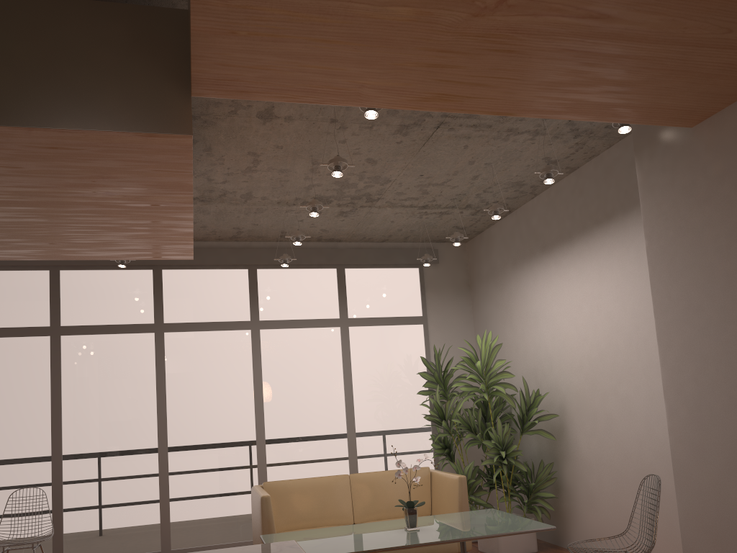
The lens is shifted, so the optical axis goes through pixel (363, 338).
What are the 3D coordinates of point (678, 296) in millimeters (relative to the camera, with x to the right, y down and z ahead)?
(1751, -233, 3536)

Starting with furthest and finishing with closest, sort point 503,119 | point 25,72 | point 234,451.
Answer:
point 234,451 > point 503,119 > point 25,72

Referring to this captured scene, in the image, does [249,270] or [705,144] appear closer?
[705,144]

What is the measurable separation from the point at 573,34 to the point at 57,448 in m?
6.00

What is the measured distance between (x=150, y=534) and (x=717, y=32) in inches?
247

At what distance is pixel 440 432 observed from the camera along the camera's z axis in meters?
6.91

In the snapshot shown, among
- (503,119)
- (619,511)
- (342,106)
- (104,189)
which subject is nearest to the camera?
(104,189)

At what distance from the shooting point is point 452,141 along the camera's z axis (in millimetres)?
4831

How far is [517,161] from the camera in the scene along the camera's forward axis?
17.5 ft

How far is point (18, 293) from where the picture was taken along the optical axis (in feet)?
21.3

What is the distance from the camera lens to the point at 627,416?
16.6 ft

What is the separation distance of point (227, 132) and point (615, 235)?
3122mm

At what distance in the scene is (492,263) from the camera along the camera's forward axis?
723cm

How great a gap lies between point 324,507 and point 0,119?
13.7 ft

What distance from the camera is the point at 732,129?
315cm

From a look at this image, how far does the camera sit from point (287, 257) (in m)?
6.39

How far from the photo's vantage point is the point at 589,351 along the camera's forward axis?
18.1 ft

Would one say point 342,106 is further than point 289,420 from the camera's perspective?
No

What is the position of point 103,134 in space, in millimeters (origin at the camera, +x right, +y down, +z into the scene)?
(-1081, -846, 2637)

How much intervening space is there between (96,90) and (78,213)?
3.69ft

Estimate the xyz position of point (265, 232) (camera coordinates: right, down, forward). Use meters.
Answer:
(-1.06, -1.14, 6.89)

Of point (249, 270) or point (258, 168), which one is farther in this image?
point (249, 270)

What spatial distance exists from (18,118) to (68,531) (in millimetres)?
4980
